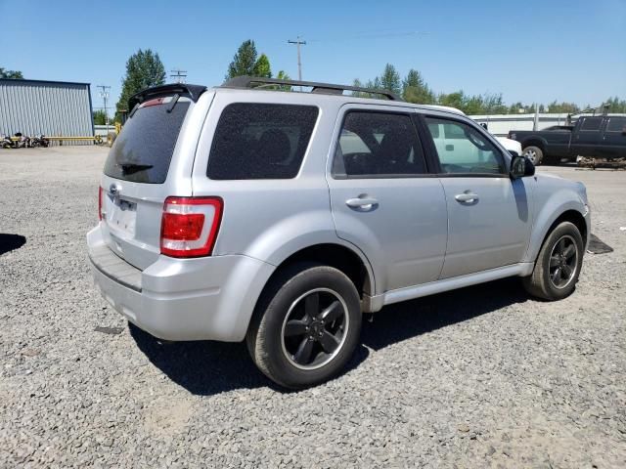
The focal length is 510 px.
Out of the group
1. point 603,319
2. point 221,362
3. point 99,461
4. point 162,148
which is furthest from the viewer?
point 603,319

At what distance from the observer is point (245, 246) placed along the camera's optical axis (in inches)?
114

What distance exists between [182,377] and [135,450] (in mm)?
800

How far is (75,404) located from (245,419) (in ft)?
3.42

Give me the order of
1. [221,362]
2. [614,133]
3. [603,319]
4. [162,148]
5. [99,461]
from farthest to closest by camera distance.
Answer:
[614,133], [603,319], [221,362], [162,148], [99,461]

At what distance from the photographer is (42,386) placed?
3256 mm

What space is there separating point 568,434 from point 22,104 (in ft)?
163

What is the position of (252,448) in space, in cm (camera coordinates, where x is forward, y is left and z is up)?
(268, 32, -113)

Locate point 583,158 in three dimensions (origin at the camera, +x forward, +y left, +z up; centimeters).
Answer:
(2242, -1188, 333)

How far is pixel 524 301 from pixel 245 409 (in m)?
3.13

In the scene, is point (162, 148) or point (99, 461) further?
point (162, 148)

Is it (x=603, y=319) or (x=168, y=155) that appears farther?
(x=603, y=319)

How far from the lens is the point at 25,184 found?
1441 centimetres

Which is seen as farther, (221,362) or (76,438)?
(221,362)

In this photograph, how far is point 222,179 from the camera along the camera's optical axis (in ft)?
9.43

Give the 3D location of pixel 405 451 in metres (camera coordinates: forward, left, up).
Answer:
(2.66, -0.48, -1.13)

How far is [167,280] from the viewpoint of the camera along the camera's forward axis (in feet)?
9.04

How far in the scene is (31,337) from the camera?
3969mm

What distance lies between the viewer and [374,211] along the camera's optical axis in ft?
11.1

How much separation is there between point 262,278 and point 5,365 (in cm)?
203

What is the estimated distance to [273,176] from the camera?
3.06 m

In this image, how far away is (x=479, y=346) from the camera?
391 centimetres

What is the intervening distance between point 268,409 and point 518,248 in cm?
266
